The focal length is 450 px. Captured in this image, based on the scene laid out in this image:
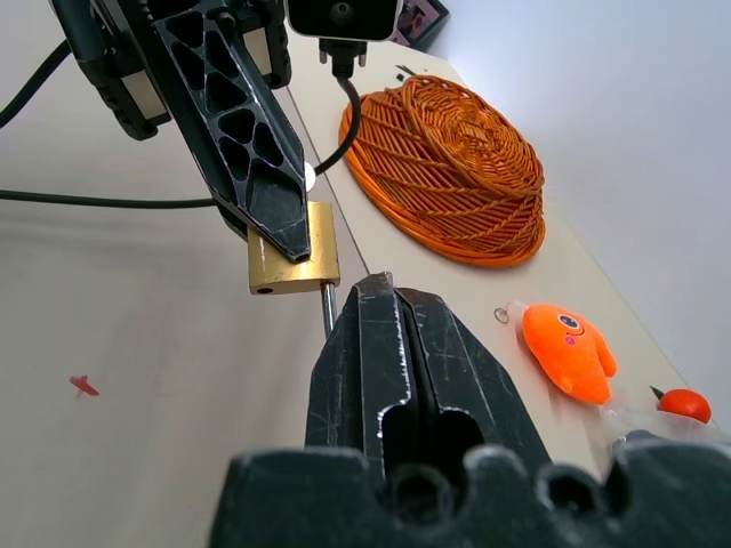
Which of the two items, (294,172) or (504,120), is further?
(504,120)

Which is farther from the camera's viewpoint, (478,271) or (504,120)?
(504,120)

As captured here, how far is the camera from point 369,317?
77mm

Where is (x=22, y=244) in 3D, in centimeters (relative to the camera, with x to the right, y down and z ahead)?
(-19.7, -1.5, 25.8)

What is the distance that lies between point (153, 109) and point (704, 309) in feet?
2.04

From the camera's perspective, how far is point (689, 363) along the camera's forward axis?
1.774 ft

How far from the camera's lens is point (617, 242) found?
0.61 m

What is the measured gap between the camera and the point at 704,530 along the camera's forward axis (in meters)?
0.04

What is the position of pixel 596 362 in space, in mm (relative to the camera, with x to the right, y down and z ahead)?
(210, 82, 402)

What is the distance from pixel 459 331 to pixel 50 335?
0.804ft

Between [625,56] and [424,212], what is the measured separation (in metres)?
0.42

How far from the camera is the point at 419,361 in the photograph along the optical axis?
0.07 meters

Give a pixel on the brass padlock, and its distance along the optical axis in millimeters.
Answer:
[294, 263], 110 millimeters

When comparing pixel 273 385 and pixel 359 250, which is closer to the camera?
pixel 273 385

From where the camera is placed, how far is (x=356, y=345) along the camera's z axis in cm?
7.2

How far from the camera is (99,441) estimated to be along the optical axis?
21.9cm

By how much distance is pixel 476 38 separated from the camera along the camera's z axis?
810 millimetres

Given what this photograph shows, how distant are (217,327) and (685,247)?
0.56 metres
